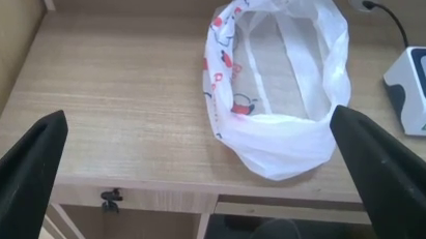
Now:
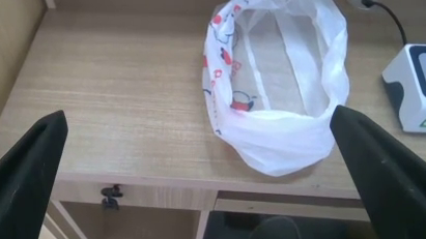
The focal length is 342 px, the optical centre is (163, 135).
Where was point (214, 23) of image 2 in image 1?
[214, 25]
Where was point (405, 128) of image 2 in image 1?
[407, 132]
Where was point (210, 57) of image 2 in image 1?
[211, 60]
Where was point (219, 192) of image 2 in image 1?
[219, 196]
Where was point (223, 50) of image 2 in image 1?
[223, 52]
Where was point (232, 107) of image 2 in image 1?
[233, 110]
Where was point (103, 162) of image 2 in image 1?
[102, 166]
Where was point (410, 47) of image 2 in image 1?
[412, 49]
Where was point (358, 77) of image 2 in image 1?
[359, 79]
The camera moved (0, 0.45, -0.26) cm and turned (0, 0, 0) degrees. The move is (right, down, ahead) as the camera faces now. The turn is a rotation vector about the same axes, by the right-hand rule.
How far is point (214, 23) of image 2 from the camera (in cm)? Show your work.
Match in image 1: (214, 25)
Lens distortion: small
Corrected for the turn = (214, 25) rotated by (0, 0, 0) degrees = (214, 25)
Parallax in y = 25 - 23 = 2 px, too small to triangulate
Depth ≈ 52.8 cm
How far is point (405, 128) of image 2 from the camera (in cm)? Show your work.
Match in image 1: (407, 132)
Lens distortion: small
Corrected for the turn = (407, 132) rotated by (0, 0, 0) degrees = (407, 132)
Parallax in y = 132 - 128 = 4 px, too small to triangulate
Depth ≈ 47.2 cm
